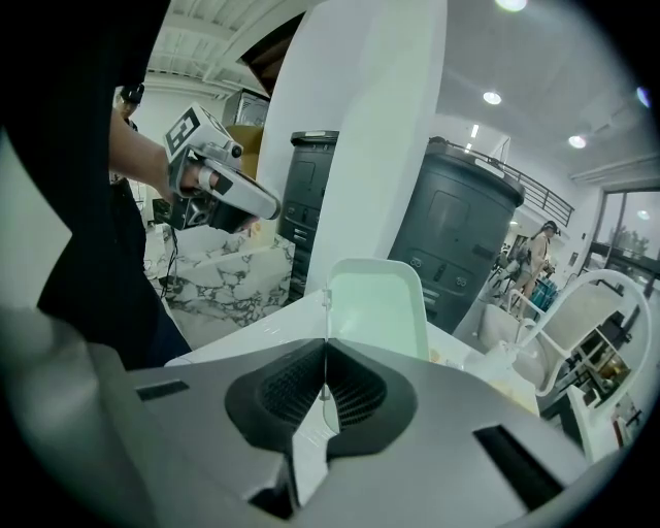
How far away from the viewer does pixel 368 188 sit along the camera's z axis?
1.246 ft

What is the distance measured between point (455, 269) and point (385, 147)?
56.9 centimetres

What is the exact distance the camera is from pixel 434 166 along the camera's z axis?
0.492 metres

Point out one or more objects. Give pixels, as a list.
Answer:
- dish (376,304)

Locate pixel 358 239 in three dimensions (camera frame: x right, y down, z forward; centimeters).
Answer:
(7.9, -6.3, 43.6)

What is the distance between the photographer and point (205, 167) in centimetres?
14.2

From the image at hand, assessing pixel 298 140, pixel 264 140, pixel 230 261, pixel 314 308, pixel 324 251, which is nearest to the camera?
pixel 314 308

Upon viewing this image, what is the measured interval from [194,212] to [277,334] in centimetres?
23.8

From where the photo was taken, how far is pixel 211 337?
440 millimetres

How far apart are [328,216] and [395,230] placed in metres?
0.244

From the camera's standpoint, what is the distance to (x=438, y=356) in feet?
0.956

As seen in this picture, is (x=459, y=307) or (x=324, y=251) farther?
(x=459, y=307)

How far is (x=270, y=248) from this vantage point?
52.2cm

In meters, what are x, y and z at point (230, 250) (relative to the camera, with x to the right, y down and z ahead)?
(-0.540, -0.064, 0.755)

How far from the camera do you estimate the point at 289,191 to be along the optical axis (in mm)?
958

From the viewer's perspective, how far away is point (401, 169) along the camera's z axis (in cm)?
32.0

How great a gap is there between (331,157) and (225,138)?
2.344 feet

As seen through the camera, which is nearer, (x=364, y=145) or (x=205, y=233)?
(x=364, y=145)
